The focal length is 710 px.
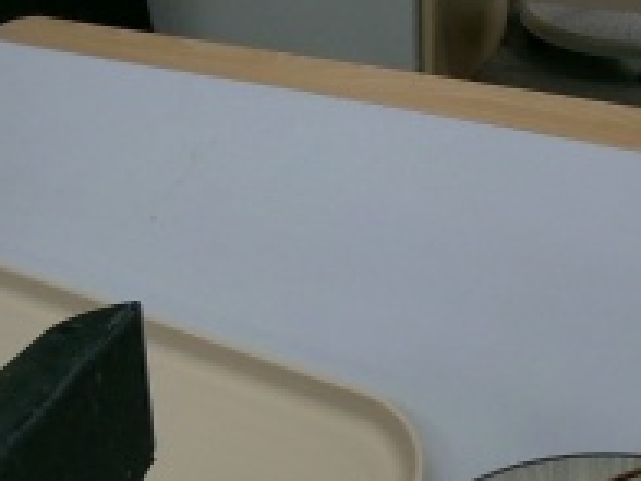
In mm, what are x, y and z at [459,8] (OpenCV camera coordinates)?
(311, -513, 1598)

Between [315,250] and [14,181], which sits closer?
[315,250]

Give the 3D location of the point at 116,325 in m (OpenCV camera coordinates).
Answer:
(-0.025, 0.010, 0.088)

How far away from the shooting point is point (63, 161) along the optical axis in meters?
0.440

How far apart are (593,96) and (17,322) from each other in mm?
1577

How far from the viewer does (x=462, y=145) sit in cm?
41.5

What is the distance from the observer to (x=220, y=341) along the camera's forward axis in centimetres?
28.6

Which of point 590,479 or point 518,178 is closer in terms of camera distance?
point 590,479

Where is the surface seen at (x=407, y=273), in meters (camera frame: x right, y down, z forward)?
(0.040, 0.015, 0.325)

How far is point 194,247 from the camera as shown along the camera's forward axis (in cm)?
35.6

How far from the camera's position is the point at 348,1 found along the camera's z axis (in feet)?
4.925

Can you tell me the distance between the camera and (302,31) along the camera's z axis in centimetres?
159.3

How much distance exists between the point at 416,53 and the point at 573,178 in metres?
1.186

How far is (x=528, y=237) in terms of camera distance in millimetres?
338

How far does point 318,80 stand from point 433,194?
201 mm

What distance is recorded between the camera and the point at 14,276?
334 mm

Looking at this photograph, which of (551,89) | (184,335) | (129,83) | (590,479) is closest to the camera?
(590,479)

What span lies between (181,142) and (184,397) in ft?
0.696

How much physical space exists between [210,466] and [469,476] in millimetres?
89

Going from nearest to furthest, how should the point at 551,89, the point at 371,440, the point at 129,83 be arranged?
1. the point at 371,440
2. the point at 129,83
3. the point at 551,89

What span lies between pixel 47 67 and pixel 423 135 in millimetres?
309

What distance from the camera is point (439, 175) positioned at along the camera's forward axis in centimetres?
39.1

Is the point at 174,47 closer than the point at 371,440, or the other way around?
the point at 371,440
